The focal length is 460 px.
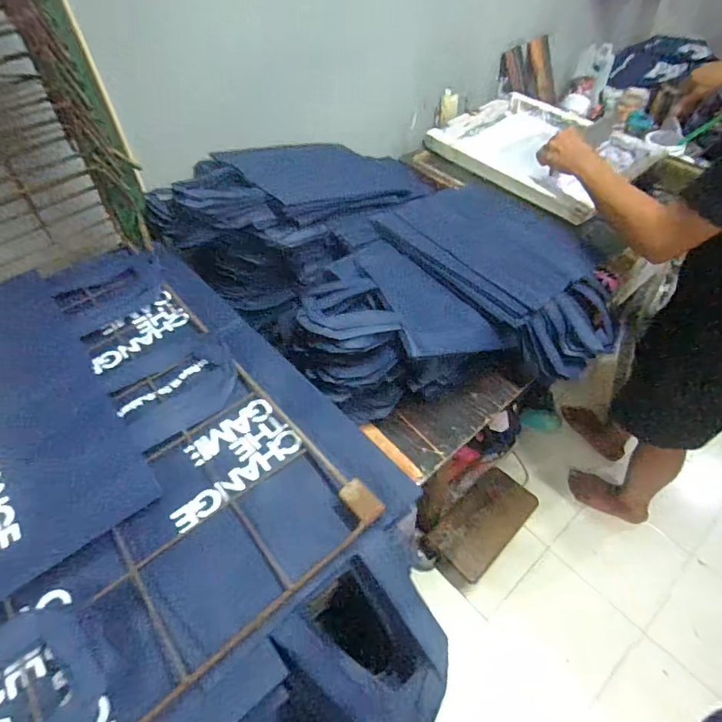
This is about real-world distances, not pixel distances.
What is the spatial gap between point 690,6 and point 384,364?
6.508ft

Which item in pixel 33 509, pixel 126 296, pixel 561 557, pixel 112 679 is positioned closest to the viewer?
pixel 112 679

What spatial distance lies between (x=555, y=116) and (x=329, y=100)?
601mm

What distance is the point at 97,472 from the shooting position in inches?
18.91

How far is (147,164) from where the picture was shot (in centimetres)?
106.5

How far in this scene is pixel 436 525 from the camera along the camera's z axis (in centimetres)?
139.6

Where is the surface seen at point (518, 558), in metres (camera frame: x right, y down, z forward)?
(0.500, 0.627, 1.463)

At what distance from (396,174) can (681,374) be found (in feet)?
2.907

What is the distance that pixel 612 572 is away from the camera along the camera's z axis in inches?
55.16

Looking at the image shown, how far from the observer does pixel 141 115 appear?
1.042 m

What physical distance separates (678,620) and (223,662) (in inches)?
57.66

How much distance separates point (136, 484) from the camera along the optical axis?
47.5 cm

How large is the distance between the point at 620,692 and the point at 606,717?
70 millimetres

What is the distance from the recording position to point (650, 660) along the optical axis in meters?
1.209

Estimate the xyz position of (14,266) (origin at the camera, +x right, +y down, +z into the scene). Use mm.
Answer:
(-510, -139, 678)

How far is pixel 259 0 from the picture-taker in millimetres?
1111

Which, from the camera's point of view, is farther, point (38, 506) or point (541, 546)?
point (541, 546)

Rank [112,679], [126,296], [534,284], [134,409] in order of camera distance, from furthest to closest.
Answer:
[534,284] → [126,296] → [134,409] → [112,679]

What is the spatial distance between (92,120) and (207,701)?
2.317ft

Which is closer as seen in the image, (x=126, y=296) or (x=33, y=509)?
(x=33, y=509)

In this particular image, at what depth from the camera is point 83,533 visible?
17.50 inches

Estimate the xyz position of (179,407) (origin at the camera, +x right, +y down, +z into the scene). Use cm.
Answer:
(-21.3, 5.4, 53.8)

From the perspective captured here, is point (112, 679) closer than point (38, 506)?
Yes
